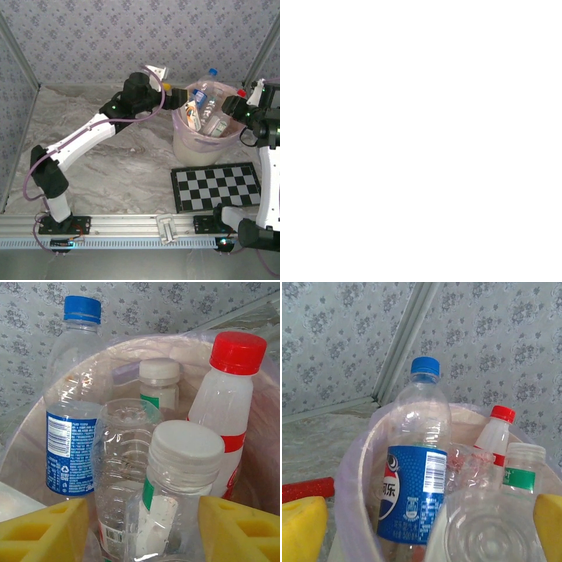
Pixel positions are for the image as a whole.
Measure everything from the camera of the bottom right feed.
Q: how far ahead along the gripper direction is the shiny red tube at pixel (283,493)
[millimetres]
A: 221 mm
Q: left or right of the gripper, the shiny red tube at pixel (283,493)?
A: Left
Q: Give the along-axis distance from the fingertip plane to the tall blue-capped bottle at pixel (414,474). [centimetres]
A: 8.3 cm
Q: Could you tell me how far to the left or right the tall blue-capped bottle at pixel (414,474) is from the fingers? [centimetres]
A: Left by 1.2 cm
